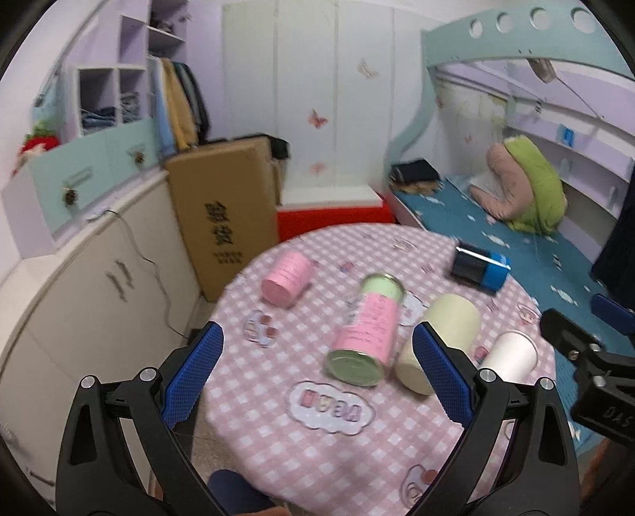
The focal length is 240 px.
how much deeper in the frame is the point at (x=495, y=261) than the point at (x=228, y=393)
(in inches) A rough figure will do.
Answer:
4 inches
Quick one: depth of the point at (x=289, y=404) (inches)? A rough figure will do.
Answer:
9 inches
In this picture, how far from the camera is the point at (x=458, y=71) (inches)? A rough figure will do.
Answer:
47 inches
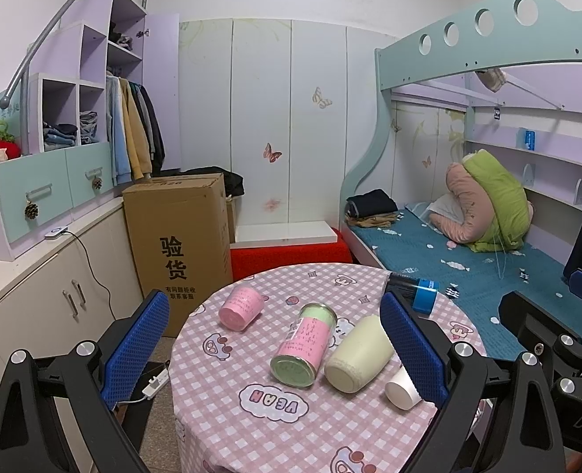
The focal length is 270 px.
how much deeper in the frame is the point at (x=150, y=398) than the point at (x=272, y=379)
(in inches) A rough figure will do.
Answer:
23 inches
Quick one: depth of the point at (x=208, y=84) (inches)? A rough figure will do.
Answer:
61 inches
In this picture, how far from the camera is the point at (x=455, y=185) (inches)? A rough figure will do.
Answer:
61 inches
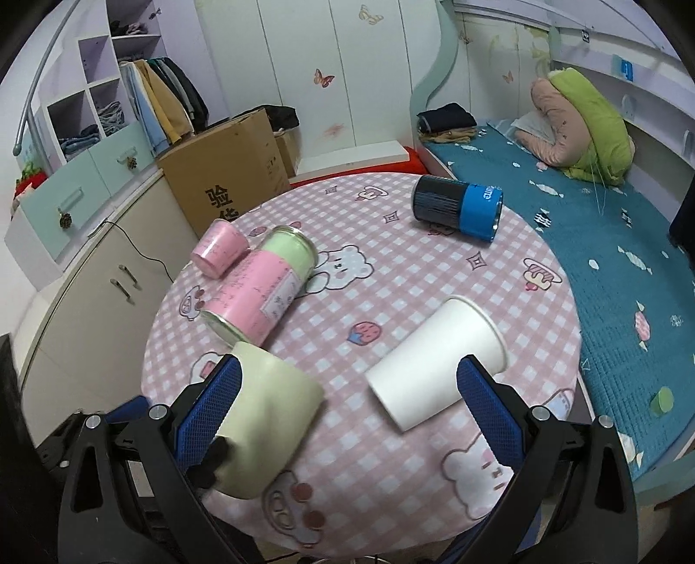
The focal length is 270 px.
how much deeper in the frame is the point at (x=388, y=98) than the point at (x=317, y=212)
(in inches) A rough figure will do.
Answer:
36 inches
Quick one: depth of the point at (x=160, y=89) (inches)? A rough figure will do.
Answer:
32 inches
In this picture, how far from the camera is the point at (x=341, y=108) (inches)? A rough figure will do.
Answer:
55 inches
